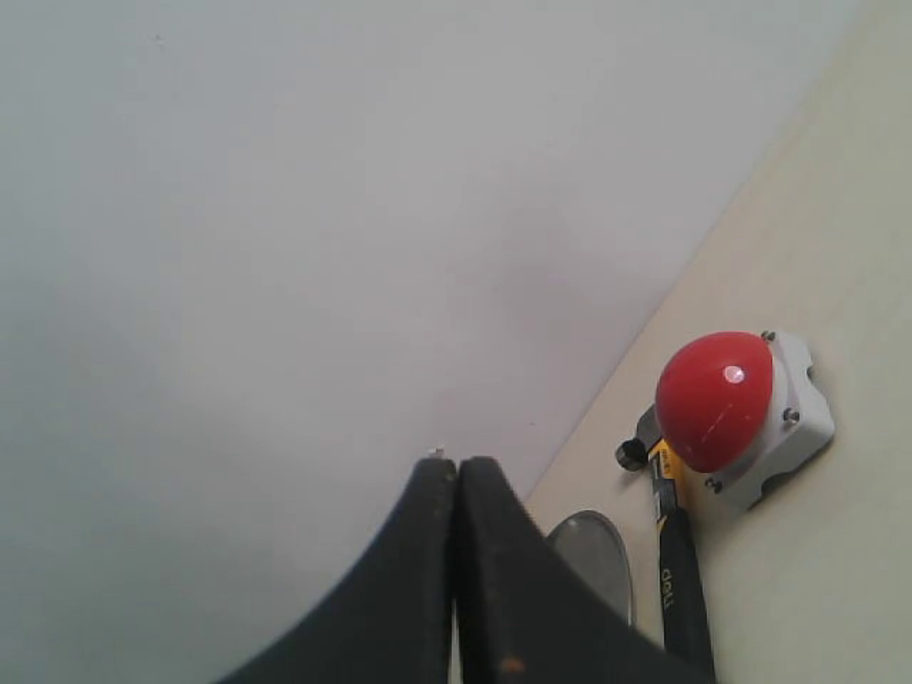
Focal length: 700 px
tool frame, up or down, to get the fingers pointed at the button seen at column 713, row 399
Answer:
Down.
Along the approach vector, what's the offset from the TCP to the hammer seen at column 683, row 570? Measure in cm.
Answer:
25.5 cm.
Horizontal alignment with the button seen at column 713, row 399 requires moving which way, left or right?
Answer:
Right.
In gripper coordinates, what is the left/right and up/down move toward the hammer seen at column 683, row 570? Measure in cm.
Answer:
Right: 14.6 cm and down: 23.2 cm.
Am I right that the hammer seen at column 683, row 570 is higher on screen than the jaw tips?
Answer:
No.
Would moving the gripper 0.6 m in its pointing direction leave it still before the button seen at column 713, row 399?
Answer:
No.
